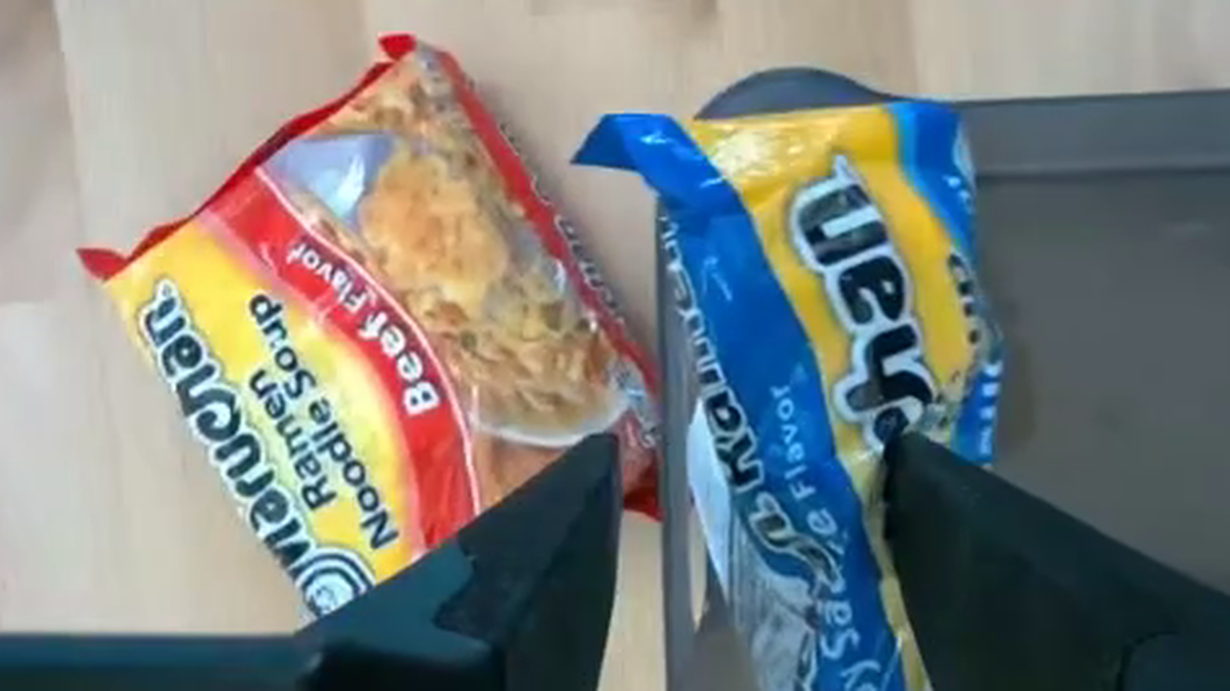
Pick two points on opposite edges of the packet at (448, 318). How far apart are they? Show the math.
True span ≈ 10.6 cm
Edges: (215, 466), (576, 238)
Span in pixels = sqrt((576 - 215)^2 + (466 - 238)^2) = 427 px
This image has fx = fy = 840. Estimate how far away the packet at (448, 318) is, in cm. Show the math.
Distance = focal length * true span / span in pixels = 840 * 10.6 / 427 = 20.9 cm
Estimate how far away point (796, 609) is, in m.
0.11
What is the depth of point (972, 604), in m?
0.08
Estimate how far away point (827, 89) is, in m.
0.21
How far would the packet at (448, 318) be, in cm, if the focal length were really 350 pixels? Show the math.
Distance = focal length * true span / span in pixels = 350 * 10.6 / 427 = 8.7 cm
